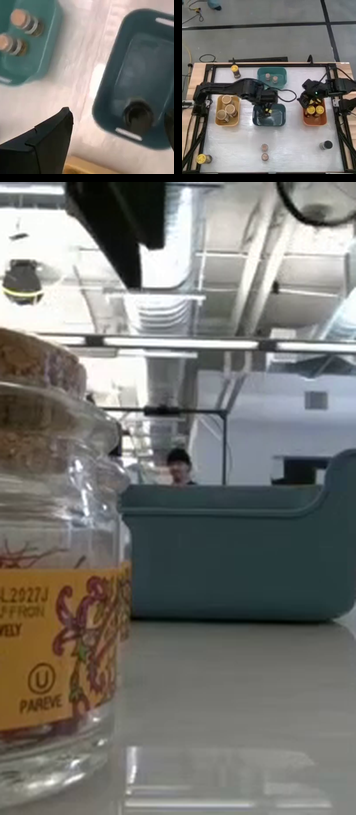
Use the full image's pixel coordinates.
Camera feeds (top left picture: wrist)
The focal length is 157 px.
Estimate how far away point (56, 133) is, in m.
0.08
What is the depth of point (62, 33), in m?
0.34
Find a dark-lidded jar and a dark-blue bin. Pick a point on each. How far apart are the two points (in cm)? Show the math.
Dark-lidded jar: at (138, 114), depth ≈ 21.8 cm
Dark-blue bin: at (160, 72), depth ≈ 31.0 cm
Difference in the image plane ≈ 9.4 cm
Depth difference = 31.0 − 21.8 = 9.2 cm
Straight-line distance = √(difference in the image plane² + depth difference²) = √(9.4² + 9.2²) = 13.2 cm
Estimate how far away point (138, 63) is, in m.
0.32
